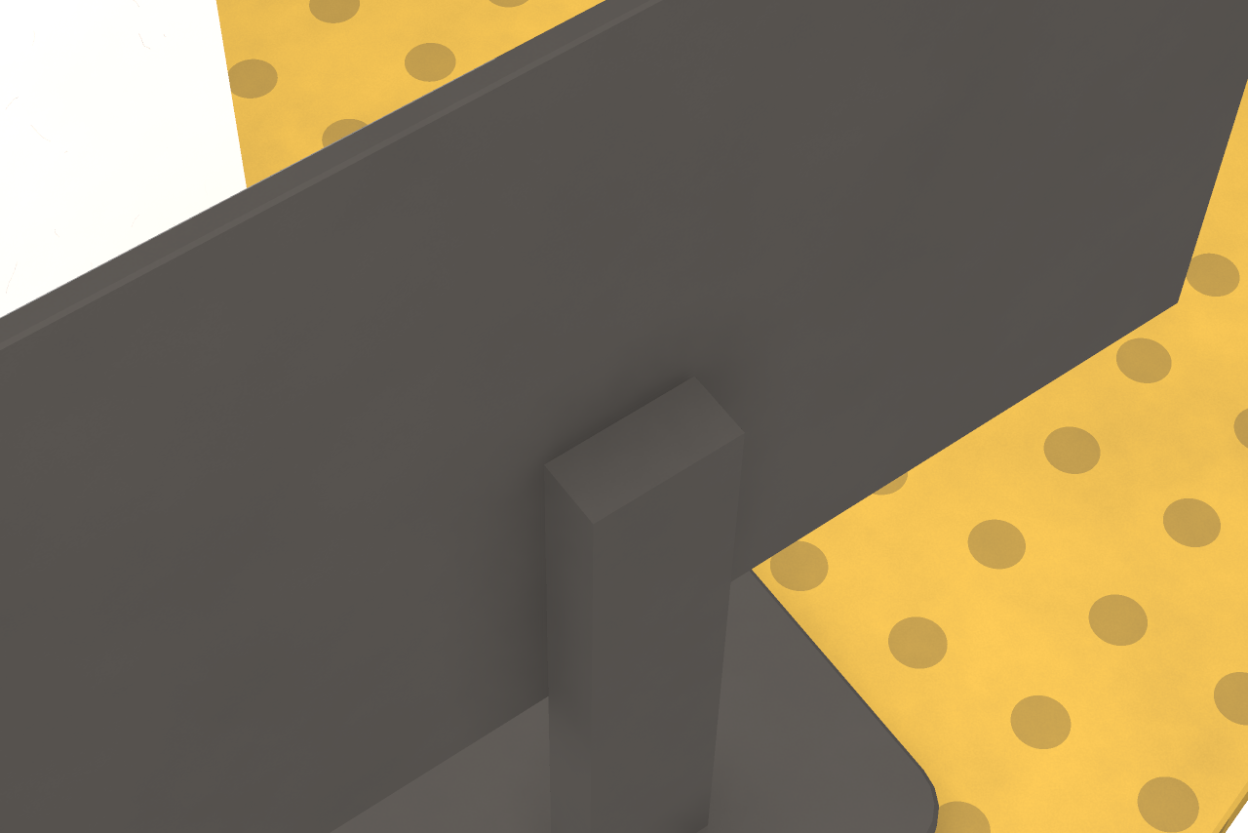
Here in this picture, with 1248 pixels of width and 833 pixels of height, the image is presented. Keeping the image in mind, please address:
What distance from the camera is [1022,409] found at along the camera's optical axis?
1.14 meters

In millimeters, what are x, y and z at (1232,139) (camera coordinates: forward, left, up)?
(1226, -277, 126)

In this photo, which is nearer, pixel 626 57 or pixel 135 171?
pixel 626 57

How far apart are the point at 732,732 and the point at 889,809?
0.221ft

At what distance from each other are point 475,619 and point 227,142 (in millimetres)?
277

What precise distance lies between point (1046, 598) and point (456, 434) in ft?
1.35

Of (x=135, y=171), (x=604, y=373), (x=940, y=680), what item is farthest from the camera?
(x=940, y=680)

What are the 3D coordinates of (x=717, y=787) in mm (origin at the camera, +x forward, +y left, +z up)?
(1031, -36, -142)

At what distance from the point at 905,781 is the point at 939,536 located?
0.12 m

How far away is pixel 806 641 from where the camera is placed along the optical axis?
3.500 feet

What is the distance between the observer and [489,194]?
26.54 inches

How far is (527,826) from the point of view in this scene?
1021 mm

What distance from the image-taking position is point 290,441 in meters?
0.70

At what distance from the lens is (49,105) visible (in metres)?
0.94

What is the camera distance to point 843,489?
3.093 ft

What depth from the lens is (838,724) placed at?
1047mm

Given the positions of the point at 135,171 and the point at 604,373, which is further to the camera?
the point at 135,171

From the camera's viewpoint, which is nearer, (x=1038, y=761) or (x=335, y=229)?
(x=335, y=229)

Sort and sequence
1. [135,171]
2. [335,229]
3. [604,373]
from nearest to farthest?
1. [335,229]
2. [604,373]
3. [135,171]

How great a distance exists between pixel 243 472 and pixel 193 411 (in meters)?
0.04

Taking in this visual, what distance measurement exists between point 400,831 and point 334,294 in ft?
1.32

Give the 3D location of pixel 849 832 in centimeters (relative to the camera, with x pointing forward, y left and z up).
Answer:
(102.1, -8.6, -15.8)

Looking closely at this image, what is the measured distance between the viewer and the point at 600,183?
702 mm
